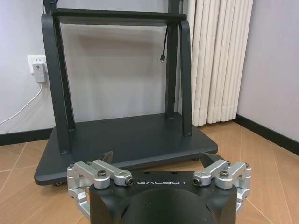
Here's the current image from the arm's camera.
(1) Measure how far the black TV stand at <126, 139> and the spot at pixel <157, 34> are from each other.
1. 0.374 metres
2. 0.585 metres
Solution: 2
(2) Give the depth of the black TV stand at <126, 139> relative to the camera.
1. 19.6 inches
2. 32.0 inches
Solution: 2
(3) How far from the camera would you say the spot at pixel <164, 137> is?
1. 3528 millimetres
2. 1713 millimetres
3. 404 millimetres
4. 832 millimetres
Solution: 4
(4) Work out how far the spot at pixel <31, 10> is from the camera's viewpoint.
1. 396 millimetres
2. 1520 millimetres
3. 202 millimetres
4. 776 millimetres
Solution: 4
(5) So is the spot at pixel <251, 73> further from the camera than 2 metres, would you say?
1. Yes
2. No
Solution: 2
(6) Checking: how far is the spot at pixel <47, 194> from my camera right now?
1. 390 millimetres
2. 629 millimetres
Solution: 2
